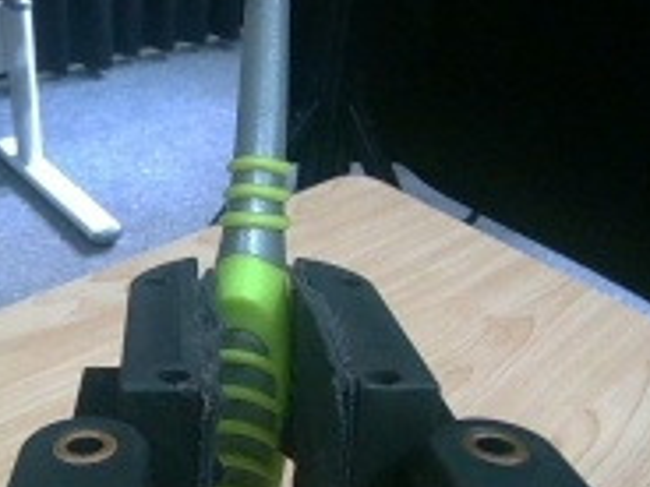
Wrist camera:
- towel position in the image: Not in the image.
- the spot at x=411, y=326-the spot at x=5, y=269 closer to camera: The spot at x=411, y=326.
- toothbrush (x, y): x=249, y=358
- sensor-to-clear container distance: Clear container not found.
